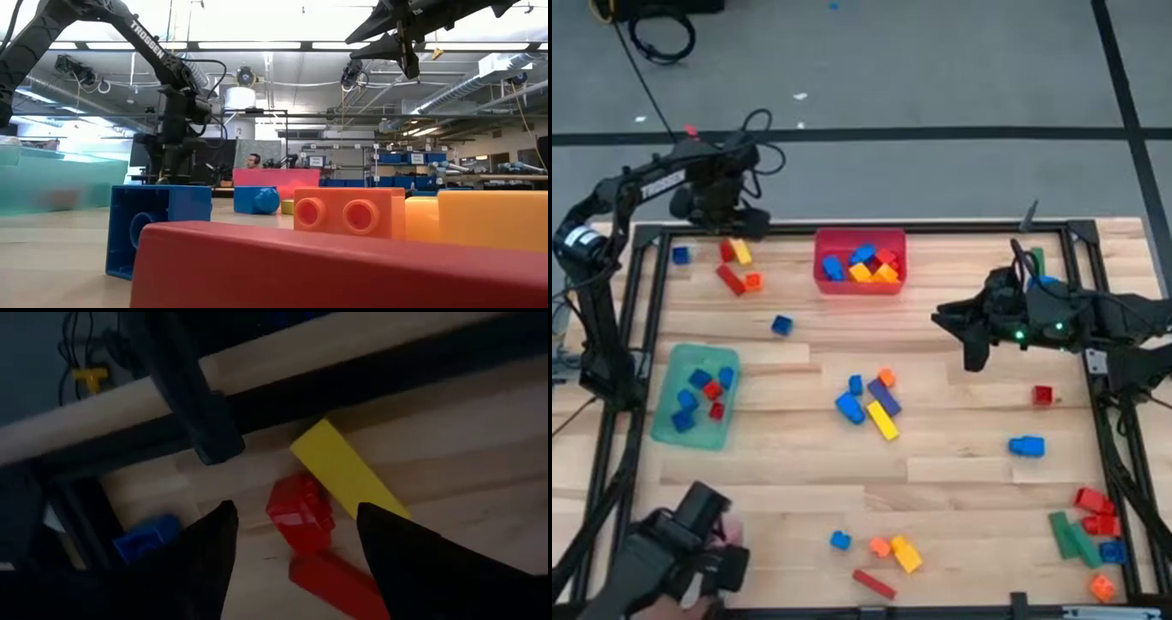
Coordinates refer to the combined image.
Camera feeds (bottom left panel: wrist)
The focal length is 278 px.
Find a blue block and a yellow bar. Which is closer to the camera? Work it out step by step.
Blue block: pixel (146, 538), depth: about 16.4 cm
Yellow bar: pixel (343, 470), depth: about 14.1 cm
Comparison: 14.1 < 16.4
Closer to the camera: yellow bar
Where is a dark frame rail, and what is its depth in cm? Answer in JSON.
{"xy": [267, 404], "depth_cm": 13.2}
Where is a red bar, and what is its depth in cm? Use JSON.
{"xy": [334, 582], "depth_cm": 16.3}
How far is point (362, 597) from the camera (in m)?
0.163
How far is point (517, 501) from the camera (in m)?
0.147
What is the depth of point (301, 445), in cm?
14.0
